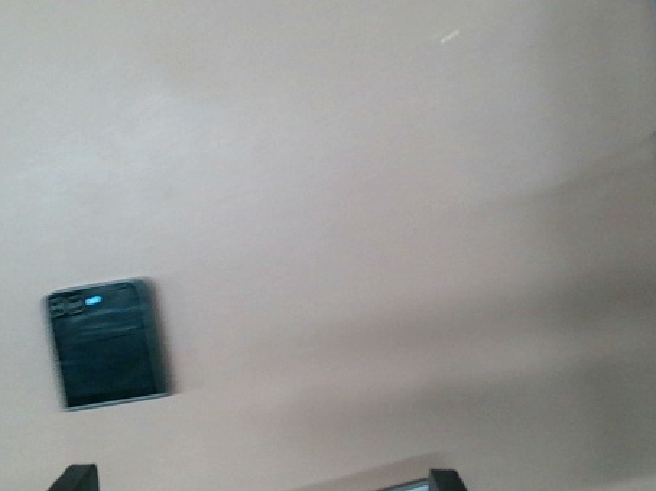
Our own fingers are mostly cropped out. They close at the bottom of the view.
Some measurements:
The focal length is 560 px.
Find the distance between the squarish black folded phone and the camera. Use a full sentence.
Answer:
The camera is 389 mm from the squarish black folded phone.
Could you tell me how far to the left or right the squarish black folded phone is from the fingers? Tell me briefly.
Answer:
Estimate: 125 mm to the left.
